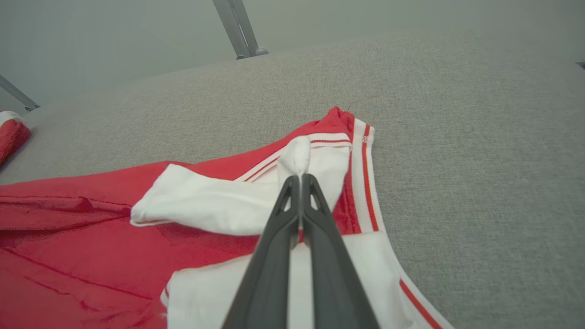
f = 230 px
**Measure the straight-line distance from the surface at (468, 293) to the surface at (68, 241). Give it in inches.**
12.2

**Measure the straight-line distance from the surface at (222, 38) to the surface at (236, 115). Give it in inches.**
20.2

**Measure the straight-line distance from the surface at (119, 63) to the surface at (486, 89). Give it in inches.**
37.4

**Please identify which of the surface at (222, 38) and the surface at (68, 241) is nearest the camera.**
surface at (68, 241)

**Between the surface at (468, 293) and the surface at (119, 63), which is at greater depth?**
surface at (119, 63)

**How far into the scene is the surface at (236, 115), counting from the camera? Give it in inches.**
10.1

